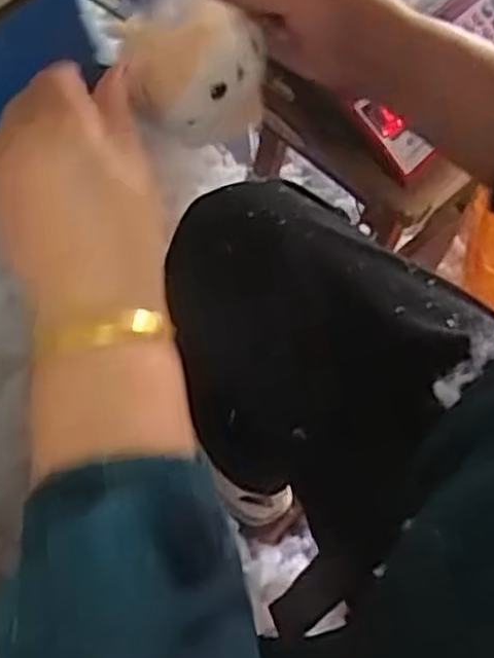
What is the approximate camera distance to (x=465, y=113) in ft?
1.594

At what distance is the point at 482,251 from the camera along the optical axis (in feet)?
3.633

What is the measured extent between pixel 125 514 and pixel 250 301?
0.307 metres

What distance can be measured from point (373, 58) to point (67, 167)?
0.225m

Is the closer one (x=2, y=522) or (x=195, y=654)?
(x=195, y=654)

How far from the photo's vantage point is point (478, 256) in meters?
1.112

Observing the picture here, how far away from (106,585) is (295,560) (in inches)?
26.89

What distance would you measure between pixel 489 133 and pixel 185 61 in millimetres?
219

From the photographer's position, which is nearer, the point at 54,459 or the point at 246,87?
the point at 54,459

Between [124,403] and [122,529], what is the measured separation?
53mm

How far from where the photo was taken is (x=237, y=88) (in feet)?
1.275

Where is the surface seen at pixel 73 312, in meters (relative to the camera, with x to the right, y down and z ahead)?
(-0.069, -0.007, 0.309)

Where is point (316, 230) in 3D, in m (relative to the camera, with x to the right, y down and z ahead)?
(0.048, -0.070, 0.564)

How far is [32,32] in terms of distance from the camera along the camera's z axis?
2.061ft

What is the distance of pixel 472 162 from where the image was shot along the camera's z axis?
1.672 ft

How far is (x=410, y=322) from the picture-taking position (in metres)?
0.530

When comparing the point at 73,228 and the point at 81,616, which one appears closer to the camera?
the point at 81,616

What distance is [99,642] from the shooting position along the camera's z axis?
0.838ft

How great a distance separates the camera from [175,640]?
0.883ft

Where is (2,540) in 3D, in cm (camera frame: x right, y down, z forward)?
(-25.4, 21.7, 83.1)

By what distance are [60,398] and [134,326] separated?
0.041 m

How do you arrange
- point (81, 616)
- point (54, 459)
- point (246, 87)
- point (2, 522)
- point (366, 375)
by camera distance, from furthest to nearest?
point (2, 522) > point (366, 375) > point (246, 87) > point (54, 459) > point (81, 616)

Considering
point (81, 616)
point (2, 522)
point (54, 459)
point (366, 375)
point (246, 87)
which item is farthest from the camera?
point (2, 522)
